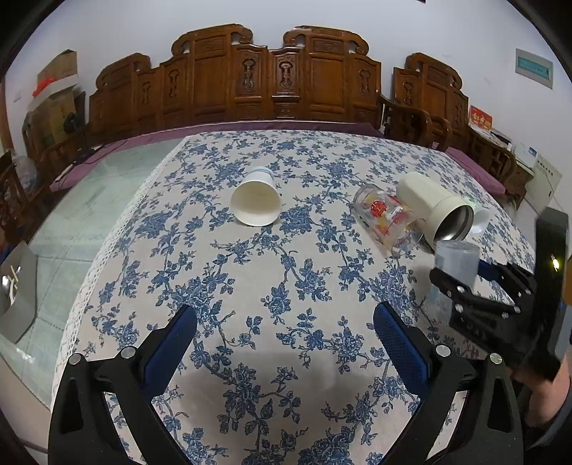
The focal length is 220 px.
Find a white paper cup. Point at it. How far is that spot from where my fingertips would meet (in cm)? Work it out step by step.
Where the fingertips would meet: at (285, 300), depth ≈ 13.1 cm
White paper cup: at (255, 202), depth ≈ 29.5 cm
Ahead = object depth − fingertip depth = 29.5 − 13.1 = 16.4 cm
Right of the fingertips ≈ -4.2 cm
Down from the fingertips ≈ -9.0 cm
Total distance = √(ahead² + right² + down²) = √(16.4² + (-4.2)² + (-9.0)²) = 19.2 cm
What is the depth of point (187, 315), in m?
0.101
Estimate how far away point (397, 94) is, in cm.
105.9
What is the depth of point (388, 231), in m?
0.267
